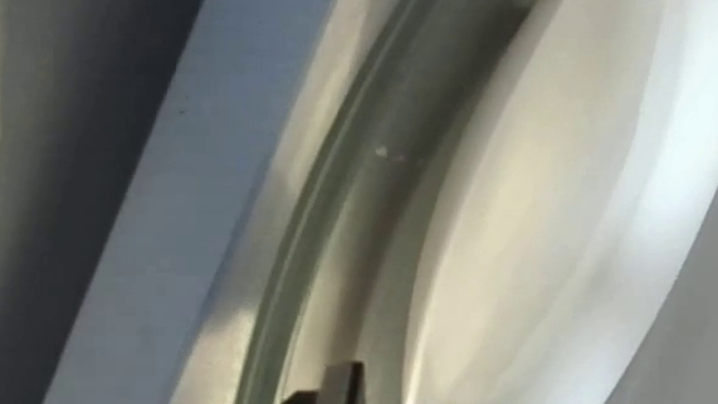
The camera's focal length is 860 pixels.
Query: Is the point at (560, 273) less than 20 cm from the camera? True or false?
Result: false
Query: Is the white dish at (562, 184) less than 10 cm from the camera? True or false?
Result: false
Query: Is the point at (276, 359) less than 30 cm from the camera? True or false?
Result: true
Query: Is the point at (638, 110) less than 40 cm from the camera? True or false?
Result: true
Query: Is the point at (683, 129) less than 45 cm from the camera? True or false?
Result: true
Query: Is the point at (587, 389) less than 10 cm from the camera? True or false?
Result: false
